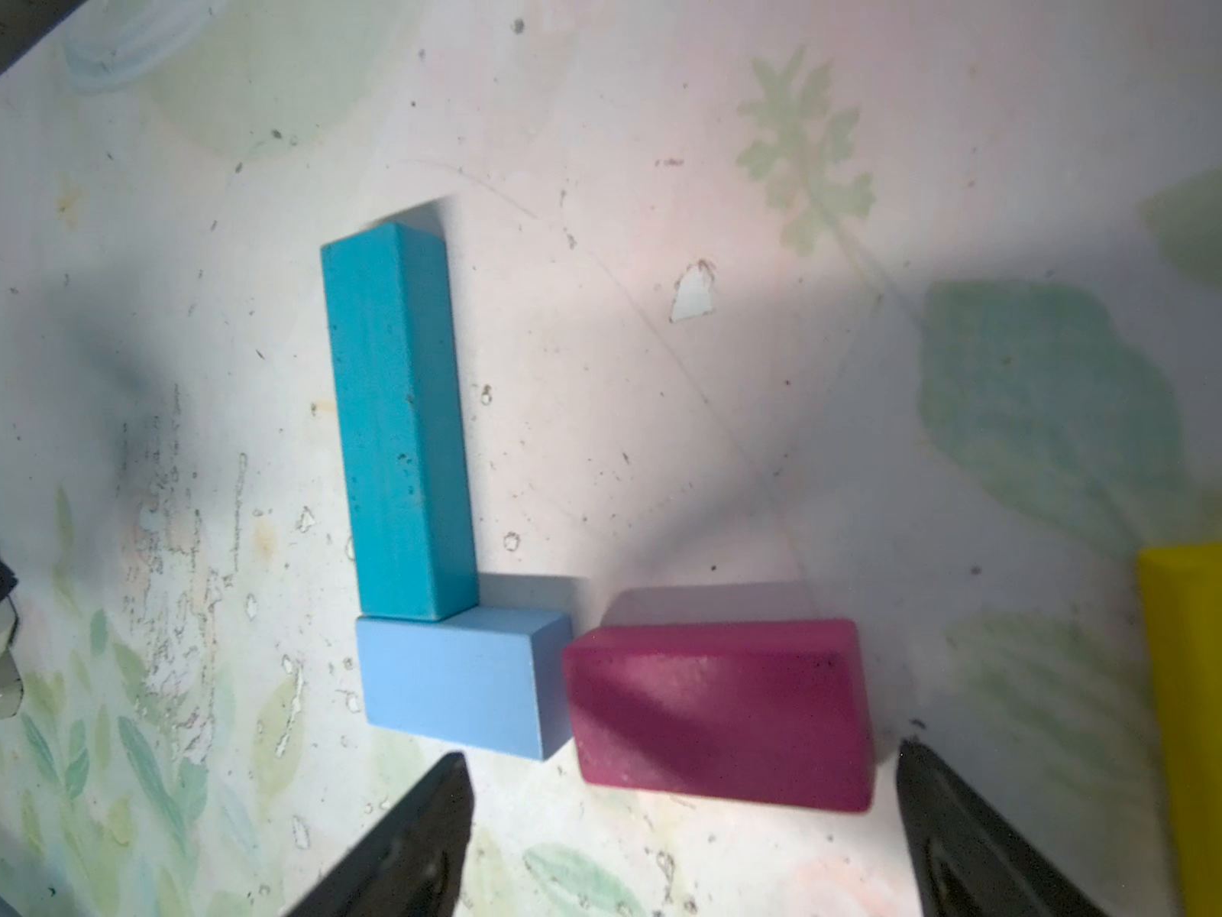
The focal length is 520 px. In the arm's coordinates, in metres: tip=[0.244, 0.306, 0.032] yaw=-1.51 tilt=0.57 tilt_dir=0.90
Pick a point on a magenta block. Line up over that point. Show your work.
Magenta block: at (728, 711)
Going straight down, the gripper lands at: (699, 752)
Gap right in the picture: about 0.006 m
Gap up in the picture: about 0.009 m
Picture right, in the arm's axes = (cos(yaw), sin(yaw)) = (cos(-1.51), sin(-1.51)) = (0.061, -0.998)
Picture up, in the arm's axes = (-sin(yaw), cos(yaw)) = (0.998, 0.061)
Move = gap right * picture right + gap up * picture up = 0.006 * (0.061, -0.998) + 0.009 * (0.998, 0.061) = (0.009, -0.005) m
Goal = tip + move = (0.244, 0.306) + (0.009, -0.005) = (0.253, 0.301) m
Distance to move = sqrt(0.009^2 + (-0.005)^2) = 0.010 m
Lined up to begin with (within 0.02 m)? 0.010 < 0.02, so yes
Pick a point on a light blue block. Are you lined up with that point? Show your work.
Light blue block: at (386, 281)
Going straight down, the gripper lands at: (699, 752)
Gap right in the picture: about -0.078 m
Gap up in the picture: about 0.089 m
Picture right, in the arm's axes = (cos(yaw), sin(yaw)) = (cos(-1.51), sin(-1.51)) = (0.061, -0.998)
Picture up, in the arm's axes = (-sin(yaw), cos(yaw)) = (0.998, 0.061)
Move = gap right * picture right + gap up * picture up = -0.078 * (0.061, -0.998) + 0.089 * (0.998, 0.061) = (0.084, 0.083) m
Goal = tip + move = (0.244, 0.306) + (0.084, 0.083) = (0.328, 0.389) m
Distance to move = sqrt(0.084^2 + 0.083^2) = 0.118 m
Lined up (within 0.02 m)? 0.118 >= 0.02, so no
